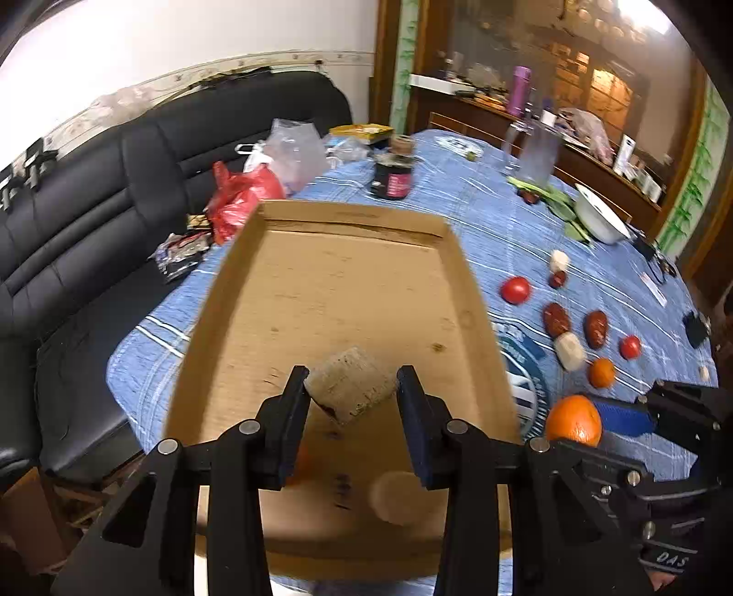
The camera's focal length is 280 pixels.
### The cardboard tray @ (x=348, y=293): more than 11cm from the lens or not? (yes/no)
Yes.

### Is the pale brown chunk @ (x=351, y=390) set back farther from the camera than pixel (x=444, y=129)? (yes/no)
No.

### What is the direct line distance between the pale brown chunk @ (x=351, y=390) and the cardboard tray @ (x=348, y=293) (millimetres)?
Straight line: 151mm.

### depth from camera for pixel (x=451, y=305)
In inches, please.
Depth: 10.0in.

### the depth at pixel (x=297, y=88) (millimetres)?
About 950mm.

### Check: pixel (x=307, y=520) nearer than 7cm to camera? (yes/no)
No.

